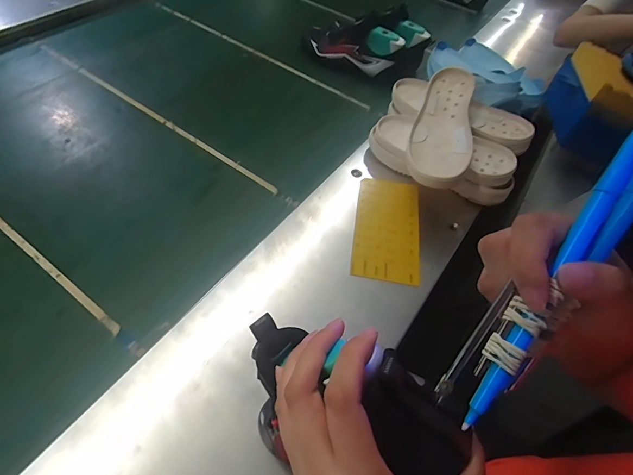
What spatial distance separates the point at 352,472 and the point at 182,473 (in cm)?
28.3

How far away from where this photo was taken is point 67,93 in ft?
2.317

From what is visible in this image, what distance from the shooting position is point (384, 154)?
2.025 feet

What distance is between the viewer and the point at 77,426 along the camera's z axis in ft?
1.242

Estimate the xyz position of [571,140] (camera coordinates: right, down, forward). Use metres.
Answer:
(0.445, -0.169, 0.636)

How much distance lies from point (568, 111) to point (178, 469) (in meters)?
0.769

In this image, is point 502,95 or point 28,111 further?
point 28,111

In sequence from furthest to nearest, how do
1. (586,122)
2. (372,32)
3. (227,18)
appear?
(227,18) > (372,32) > (586,122)

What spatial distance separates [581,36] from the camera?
735 millimetres

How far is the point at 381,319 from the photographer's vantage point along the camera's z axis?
0.470 m

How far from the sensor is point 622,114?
1.898ft

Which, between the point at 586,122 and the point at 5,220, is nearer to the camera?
the point at 5,220

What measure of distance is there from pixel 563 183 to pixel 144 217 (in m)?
0.769

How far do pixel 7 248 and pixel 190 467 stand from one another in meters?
0.402

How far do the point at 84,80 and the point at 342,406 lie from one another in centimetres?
84.3

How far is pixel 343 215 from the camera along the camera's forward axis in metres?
0.557

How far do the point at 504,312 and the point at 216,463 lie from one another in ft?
1.090

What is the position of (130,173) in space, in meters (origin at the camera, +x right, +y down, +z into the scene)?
(-0.323, -0.112, 0.631)

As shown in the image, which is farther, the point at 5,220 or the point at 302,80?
the point at 302,80

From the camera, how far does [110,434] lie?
0.375m

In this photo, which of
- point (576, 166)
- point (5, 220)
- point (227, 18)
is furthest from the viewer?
point (227, 18)

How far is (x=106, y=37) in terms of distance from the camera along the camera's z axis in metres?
0.853

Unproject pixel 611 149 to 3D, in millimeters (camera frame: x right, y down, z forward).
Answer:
(501, -150, 619)
